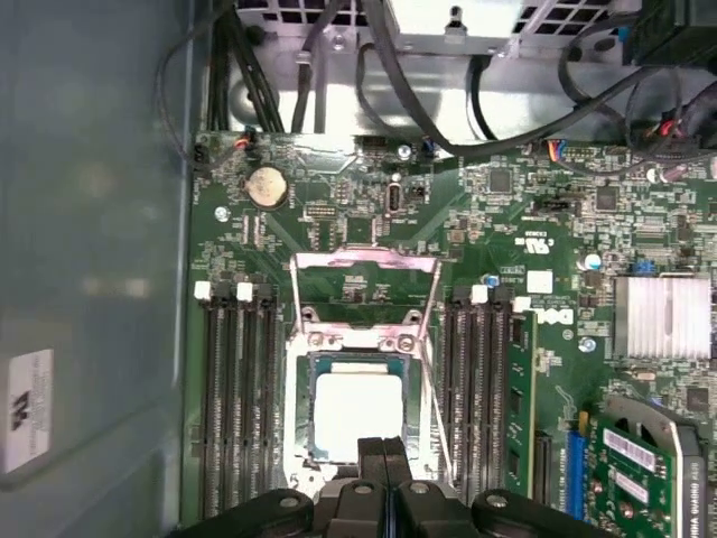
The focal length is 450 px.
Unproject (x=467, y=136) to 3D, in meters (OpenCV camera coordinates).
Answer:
(0.062, -0.077, 0.249)

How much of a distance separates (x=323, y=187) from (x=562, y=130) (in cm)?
13.9

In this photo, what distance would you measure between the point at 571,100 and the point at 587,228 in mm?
76

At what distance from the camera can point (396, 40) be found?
160mm

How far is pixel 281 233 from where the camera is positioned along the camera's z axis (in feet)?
0.77

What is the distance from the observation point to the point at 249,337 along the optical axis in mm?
228

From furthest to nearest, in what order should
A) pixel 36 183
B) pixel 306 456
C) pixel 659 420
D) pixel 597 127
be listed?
pixel 597 127 > pixel 306 456 > pixel 659 420 > pixel 36 183

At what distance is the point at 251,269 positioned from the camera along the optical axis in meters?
0.23

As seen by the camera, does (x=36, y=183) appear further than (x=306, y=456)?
No

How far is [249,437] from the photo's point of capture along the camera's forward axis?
0.23 metres

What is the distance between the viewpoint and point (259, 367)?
0.23 meters

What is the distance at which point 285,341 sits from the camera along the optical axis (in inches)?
9.08

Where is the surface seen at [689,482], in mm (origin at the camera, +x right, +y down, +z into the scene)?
(124, 78, 164)

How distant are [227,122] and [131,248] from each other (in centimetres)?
10.8

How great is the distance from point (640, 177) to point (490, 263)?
0.10 meters

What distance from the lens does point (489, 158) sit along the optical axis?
23.7 cm

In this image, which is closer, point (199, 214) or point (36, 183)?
point (36, 183)

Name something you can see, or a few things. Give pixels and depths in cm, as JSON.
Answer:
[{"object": "cpu", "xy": [356, 410], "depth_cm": 22.3}, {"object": "metal load plate", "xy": [364, 281], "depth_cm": 23.3}]
